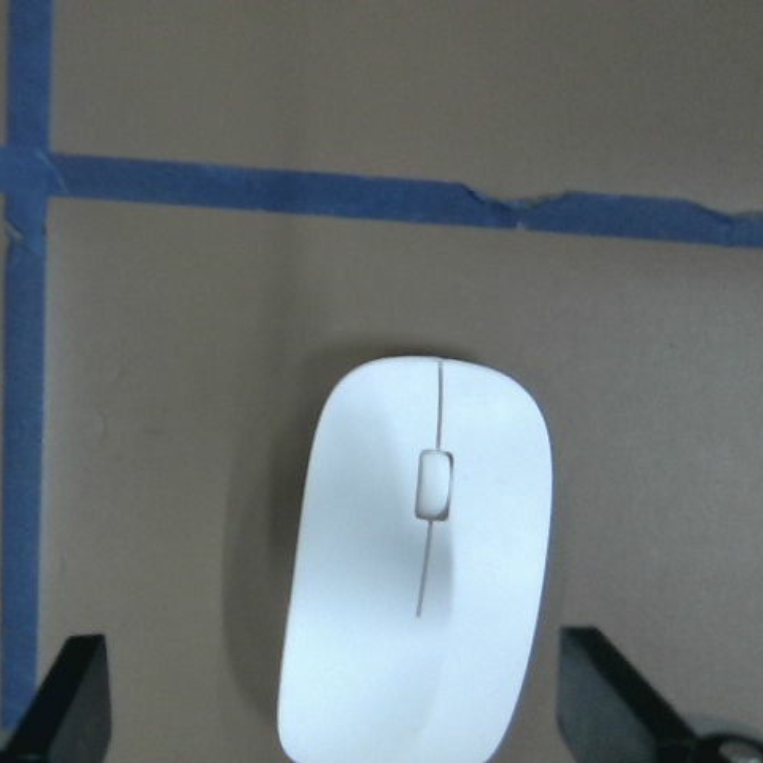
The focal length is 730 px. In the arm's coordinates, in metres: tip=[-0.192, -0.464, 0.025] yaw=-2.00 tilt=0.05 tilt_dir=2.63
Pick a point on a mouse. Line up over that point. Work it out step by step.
Mouse: at (423, 557)
Going straight down, the gripper lands at: (324, 614)
Error right in the picture ~ 0.024 m
Error up in the picture ~ 0.014 m
Picture right, in the arm's axes = (cos(yaw), sin(yaw)) = (cos(-2.00), sin(-2.00)) = (-0.416, -0.909)
Picture up, in the arm's axes = (-sin(yaw), cos(yaw)) = (0.909, -0.416)
Move = error right * picture right + error up * picture up = 0.024 * (-0.416, -0.909) + 0.014 * (0.909, -0.416) = (0.003, -0.028) m
Goal = tip + move = (-0.192, -0.464) + (0.003, -0.028) = (-0.189, -0.492) m
Length of the move = sqrt(0.003**2 + (-0.028)**2) = 0.028 m
Lined up before moving (within 0.02 m)? 0.028 >= 0.02, so no
